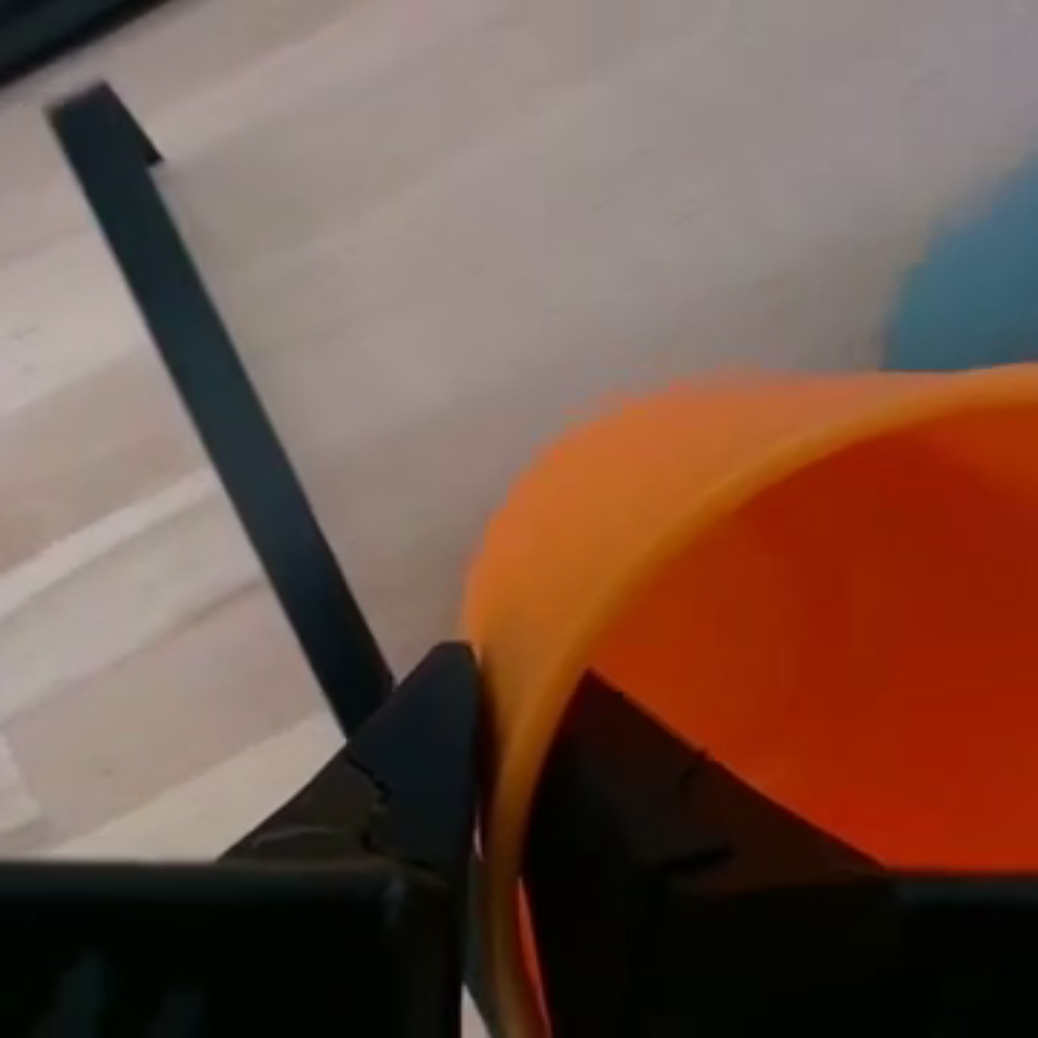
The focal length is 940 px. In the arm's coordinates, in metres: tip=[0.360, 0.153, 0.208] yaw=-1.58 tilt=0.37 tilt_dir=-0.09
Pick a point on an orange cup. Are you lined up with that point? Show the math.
Orange cup: pixel (990, 716)
Going straight down, the gripper lands at: (414, 598)
Error right in the picture ≈ 0.072 m
Error up in the picture ≈ -0.007 m
Picture right, in the arm's axes = (cos(yaw), sin(yaw)) = (cos(-1.58), sin(-1.58)) = (-0.009, -1.000)
Picture up, in the arm's axes = (-sin(yaw), cos(yaw)) = (1.000, -0.009)
Move = error right × picture right + error up × picture up = 0.072 × (-0.009, -1.000) + (-0.007) × (1.000, -0.009) = (-0.008, -0.072) m
Goal = tip + move = (0.360, 0.153) + (-0.008, -0.072) = (0.352, 0.081) m
Distance to move = √((-0.008)² + (-0.072)²) = 0.072 m
Lined up (within 0.02 m)? 0.072 ≥ 0.02, so no
